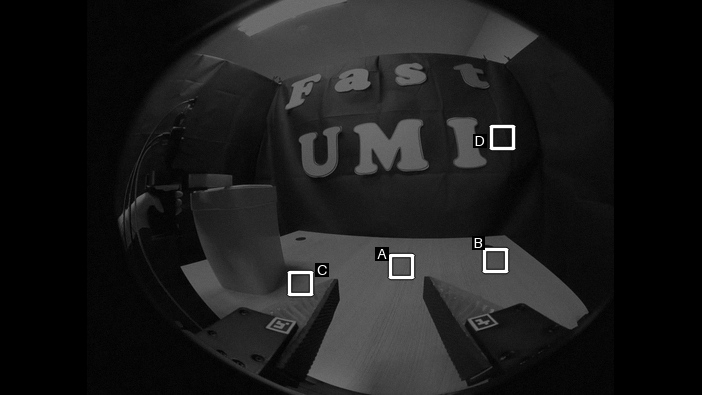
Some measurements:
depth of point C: 411 mm.
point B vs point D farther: Point D.
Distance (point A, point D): 844 mm.
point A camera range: 495 mm.
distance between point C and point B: 607 mm.
